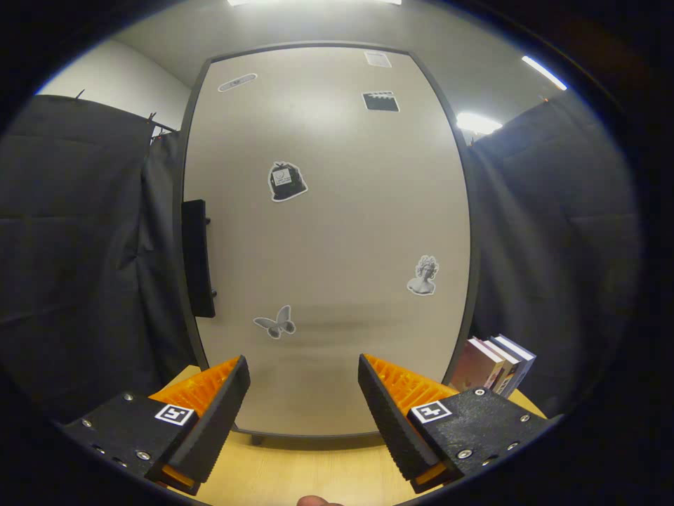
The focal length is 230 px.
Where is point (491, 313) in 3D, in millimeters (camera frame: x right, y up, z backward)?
(679, -284, -798)

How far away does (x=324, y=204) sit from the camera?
239 mm

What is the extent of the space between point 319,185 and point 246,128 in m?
0.126

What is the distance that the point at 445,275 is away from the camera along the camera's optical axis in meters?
0.254

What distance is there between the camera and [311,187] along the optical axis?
0.236 meters

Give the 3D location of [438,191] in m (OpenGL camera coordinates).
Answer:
(0.121, 0.083, -0.245)

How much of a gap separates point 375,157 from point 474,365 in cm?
57.8

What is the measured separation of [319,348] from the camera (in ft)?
0.833

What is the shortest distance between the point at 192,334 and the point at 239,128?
308 mm

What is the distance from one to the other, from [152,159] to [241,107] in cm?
112.9

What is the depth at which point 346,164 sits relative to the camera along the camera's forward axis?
9.31 inches

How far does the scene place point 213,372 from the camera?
0.334ft

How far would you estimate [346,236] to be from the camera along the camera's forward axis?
0.243m

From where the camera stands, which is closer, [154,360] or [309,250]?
[309,250]

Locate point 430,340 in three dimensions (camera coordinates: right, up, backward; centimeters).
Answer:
(12.5, -12.7, -26.3)

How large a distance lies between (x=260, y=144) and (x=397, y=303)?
0.262 metres

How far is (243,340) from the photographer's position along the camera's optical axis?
0.807ft

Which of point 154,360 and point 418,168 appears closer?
point 418,168

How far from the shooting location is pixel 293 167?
0.233 meters

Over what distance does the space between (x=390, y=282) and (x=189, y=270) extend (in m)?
0.223
